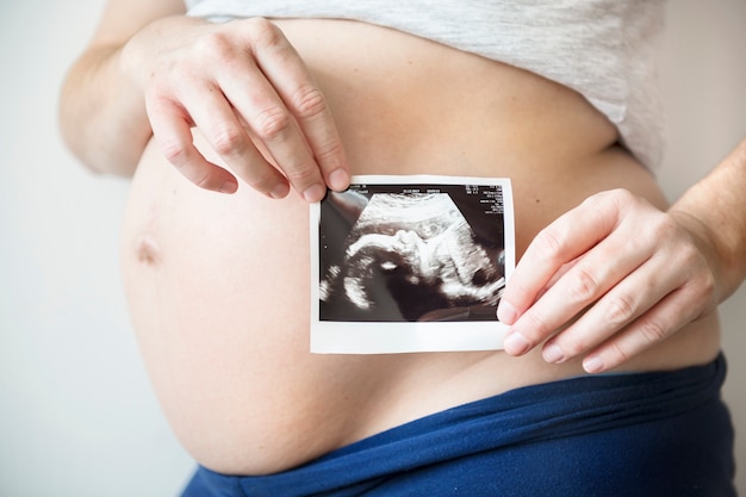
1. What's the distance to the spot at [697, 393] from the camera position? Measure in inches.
Depth: 23.6 in.
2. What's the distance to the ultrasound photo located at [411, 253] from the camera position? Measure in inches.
Depth: 22.1 in.
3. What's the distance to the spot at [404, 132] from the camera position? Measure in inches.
Depth: 22.9 in.
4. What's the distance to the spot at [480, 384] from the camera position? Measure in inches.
Depth: 22.3 in.
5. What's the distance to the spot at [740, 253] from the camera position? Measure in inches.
Depth: 22.7 in.
